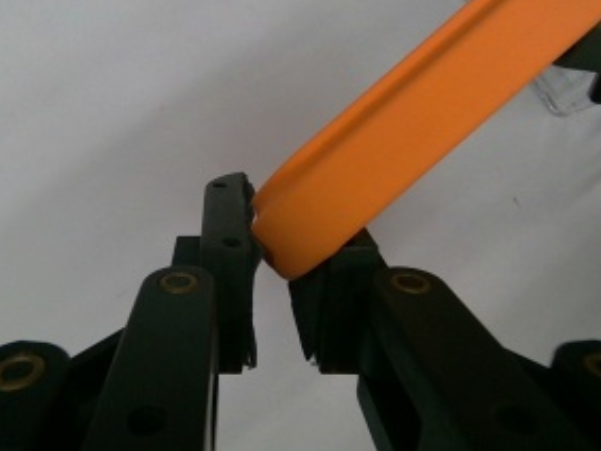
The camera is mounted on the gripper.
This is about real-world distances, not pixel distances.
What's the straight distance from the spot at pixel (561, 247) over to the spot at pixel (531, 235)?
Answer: 0.7 in.
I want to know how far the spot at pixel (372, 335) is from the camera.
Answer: 3.3 in.
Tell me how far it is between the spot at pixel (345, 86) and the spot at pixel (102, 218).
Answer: 5.4 in.
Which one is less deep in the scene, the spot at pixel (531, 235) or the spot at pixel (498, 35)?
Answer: The spot at pixel (498, 35).
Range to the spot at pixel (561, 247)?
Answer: 10.1 in.
